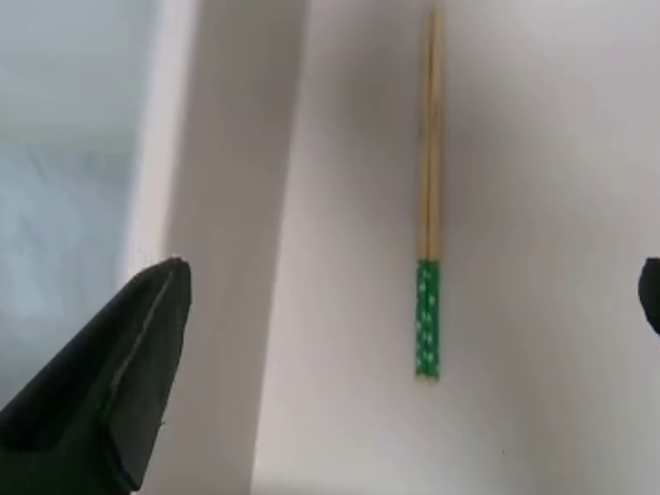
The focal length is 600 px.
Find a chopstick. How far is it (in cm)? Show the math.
Position in the image: (433, 35)
Endpoints: (426, 380), (433, 8)
Size in pixels = sqrt((433 - 426)^2 + (380 - 8)^2) = 372 px
Real size ≈ 23.4 cm
Distance from the camera = focal length * real size / size in pixels = 600 * 23.4 / 372 = 37.7 cm
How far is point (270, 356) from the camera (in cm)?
39.1
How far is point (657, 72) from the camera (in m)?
0.360
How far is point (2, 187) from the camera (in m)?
0.895
